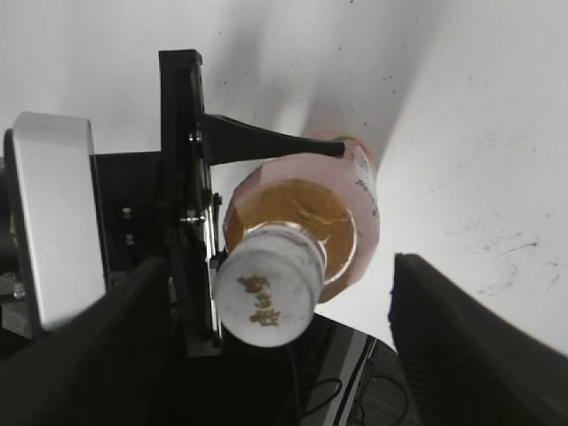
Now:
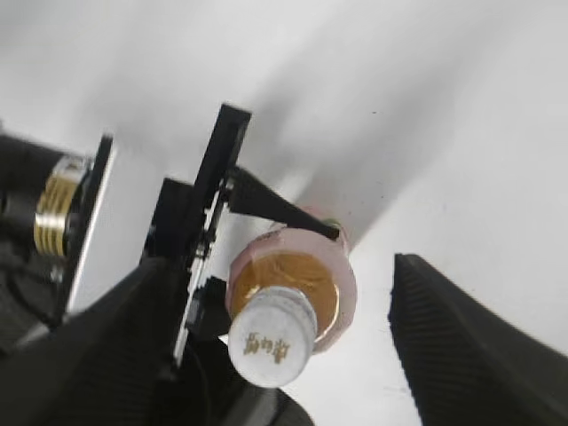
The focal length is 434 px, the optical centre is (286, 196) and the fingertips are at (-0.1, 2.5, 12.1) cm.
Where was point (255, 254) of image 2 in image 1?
[237, 201]
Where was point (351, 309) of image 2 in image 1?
[374, 229]
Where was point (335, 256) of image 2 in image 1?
[337, 174]
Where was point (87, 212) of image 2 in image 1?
[19, 215]
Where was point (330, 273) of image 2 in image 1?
[333, 196]
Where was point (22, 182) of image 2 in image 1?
out of view
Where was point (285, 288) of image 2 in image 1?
[271, 230]
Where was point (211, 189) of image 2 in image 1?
[181, 149]
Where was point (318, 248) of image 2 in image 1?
[311, 172]
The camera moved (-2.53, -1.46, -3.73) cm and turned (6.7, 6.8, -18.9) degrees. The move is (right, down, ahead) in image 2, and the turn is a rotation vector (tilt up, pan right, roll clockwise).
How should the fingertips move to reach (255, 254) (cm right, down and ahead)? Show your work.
Same point in image 1: (237, 201)
Lens distortion: small
With the camera's turn undone = (237, 201) rotated by (-6.7, -6.8, 18.9) degrees = (177, 227)
Parallax in x = 177 - 255 = -78 px
Pixels from centre = 177 - 286 = -109 px
Depth = (focal length * move right - pixels from centre * move ahead) / parallax = (434 * (-2.53) - (-109) * (-3.73)) / (-78) = (-1098.02 - 406.57) / (-78) = -1504.59 / (-78) = 19.3 cm
Right of the camera = (x - centre x) * depth / focal length = (255 - 286) * 19.3 / 434 = -1.4 cm
Down from the camera = (y - centre y) * depth / focal length = (254 - 196) * 19.3 / 434 = 2.6 cm
Offset = (right, down, depth) - fingertips = (-1.4, 2.6, 19.3) - (-0.1, 2.5, 12.1) = (-1.3, 0.1, 7.2) cm
Between the fingers? no
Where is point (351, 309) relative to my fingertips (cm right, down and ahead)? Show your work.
Same point in image 1: (374, 229)
Lens distortion: small
With the camera's turn undone = (374, 229) rotated by (-6.7, -6.8, 18.9) degrees = (300, 298)
Parallax in x = 300 - 351 = -51 px
Pixels from centre = 300 - 286 = 14 px
Depth = (focal length * move right - pixels from centre * move ahead) / parallax = (434 * (-2.53) - 14 * (-3.73)) / (-51) = (-1098.02 - (-52.22)) / (-51) = -1045.8 / (-51) = 20.5 cm
Right of the camera = (x - centre x) * depth / focal length = (351 - 286) * 20.5 / 434 = 3.1 cm
Down from the camera = (y - centre y) * depth / focal length = (309 - 196) * 20.5 / 434 = 5.3 cm
Offset = (right, down, depth) - fingertips = (3.1, 5.3, 20.5) - (-0.1, 2.5, 12.1) = (3.2, 2.8, 8.4) cm
Between the fingers? no
